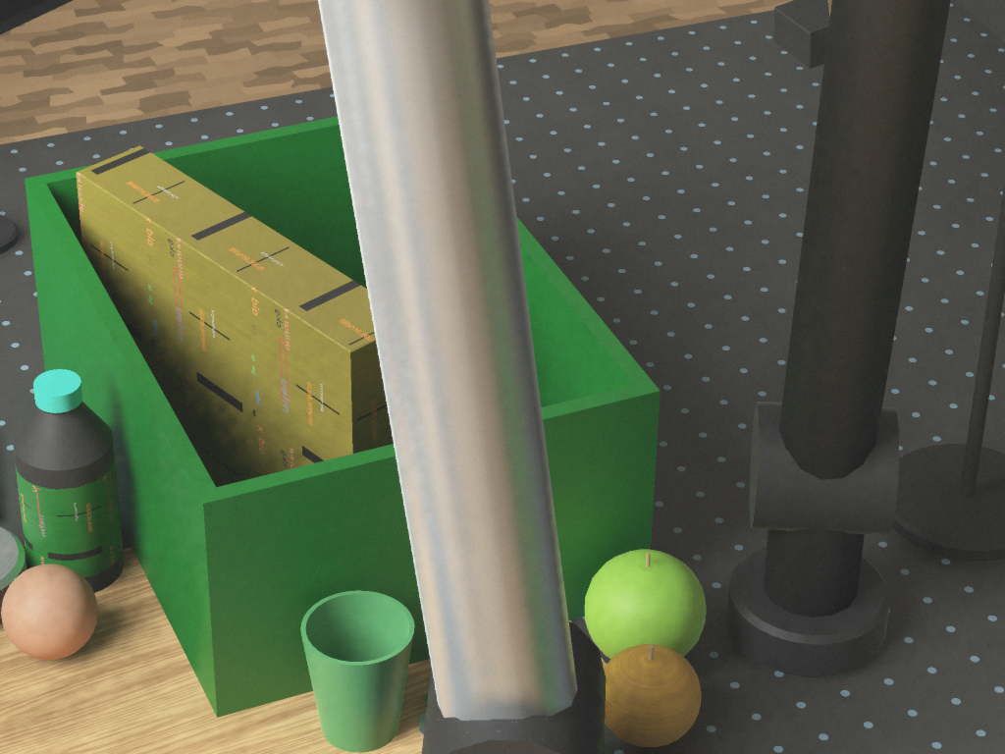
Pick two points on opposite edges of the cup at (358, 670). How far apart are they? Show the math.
Actual span: about 6.1 cm
Edges: (308, 663), (406, 678)
Span in pixels = sqrt((406 - 308)^2 + (678 - 663)^2) = 99 px
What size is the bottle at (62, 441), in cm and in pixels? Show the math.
Actual span: about 13.7 cm
Edges: (56, 369), (75, 569)
Span in pixels = sqrt((75 - 56)^2 + (569 - 369)^2) = 201 px
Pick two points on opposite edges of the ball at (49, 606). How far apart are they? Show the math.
Actual span: about 5.9 cm
Edges: (49, 565), (49, 659)
Span in pixels = 659 - 565 = 94 px
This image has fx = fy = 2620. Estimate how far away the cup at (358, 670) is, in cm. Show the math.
Depth = focal length * actual span / span in pixels = 2620 * 6.1 / 99 = 161.4 cm
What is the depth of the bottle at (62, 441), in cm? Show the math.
Depth = focal length * actual span / span in pixels = 2620 * 13.7 / 201 = 178.6 cm
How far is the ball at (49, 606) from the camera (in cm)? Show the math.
Depth = focal length * actual span / span in pixels = 2620 * 5.9 / 94 = 164.4 cm
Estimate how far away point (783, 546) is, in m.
1.65
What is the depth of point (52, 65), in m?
3.99
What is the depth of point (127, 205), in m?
1.76
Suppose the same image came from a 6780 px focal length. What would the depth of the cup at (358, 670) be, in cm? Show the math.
Depth = focal length * actual span / span in pixels = 6780 * 6.1 / 99 = 417.8 cm
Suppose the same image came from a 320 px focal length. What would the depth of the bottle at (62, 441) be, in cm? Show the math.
Depth = focal length * actual span / span in pixels = 320 * 13.7 / 201 = 21.8 cm
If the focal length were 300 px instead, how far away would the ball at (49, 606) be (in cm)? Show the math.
Depth = focal length * actual span / span in pixels = 300 * 5.9 / 94 = 18.8 cm
